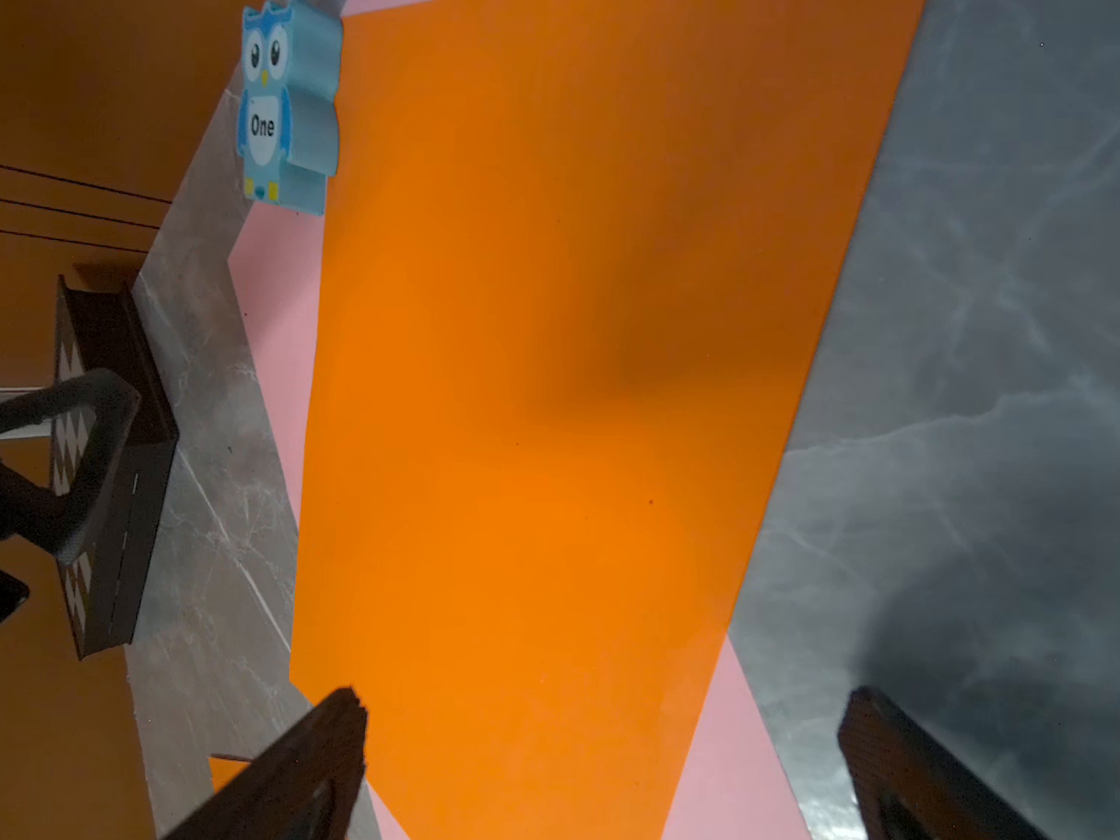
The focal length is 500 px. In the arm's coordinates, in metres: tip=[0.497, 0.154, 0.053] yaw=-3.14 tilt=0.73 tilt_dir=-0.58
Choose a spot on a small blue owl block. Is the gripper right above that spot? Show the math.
Small blue owl block: pixel (292, 38)
Where the gripper would land: (699, 634)
Gap right in the image ≈ -0.164 m
Gap up in the image ≈ 0.180 m
Image right, in the arm's axes = (cos(yaw), sin(yaw)) = (cos(-3.14), sin(-3.14)) = (-1.000, -0.002)
Image up, in the arm's axes = (-sin(yaw), cos(yaw)) = (0.002, -1.000)
Move = gap right × image right + gap up × image up = -0.164 × (-1.000, -0.002) + 0.180 × (0.002, -1.000) = (0.164, -0.180) m
New position = tip + move = (0.497, 0.154) + (0.164, -0.180) = (0.661, -0.026) m
Length of the move = √(0.164² + (-0.180)²) = 0.244 m
Lined up (within 0.02 m)? 0.244 ≥ 0.02, so no
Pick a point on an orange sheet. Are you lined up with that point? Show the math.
Orange sheet: pixel (597, 189)
Where the gripper would land: (699, 634)
Gap right in the image ≈ -0.032 m
Gap up in the image ≈ 0.108 m
Image right, in the arm's axes = (cos(yaw), sin(yaw)) = (cos(-3.14), sin(-3.14)) = (-1.000, -0.002)
Image up, in the arm's axes = (-sin(yaw), cos(yaw)) = (0.002, -1.000)
Move = gap right × image right + gap up × image up = -0.032 × (-1.000, -0.002) + 0.108 × (0.002, -1.000) = (0.032, -0.108) m
New position = tip + move = (0.497, 0.154) + (0.032, -0.108) = (0.529, 0.046) m
Length of the move = √(0.032² + (-0.108)²) = 0.113 m
Lined up (within 0.02 m)? 0.113 ≥ 0.02, so no
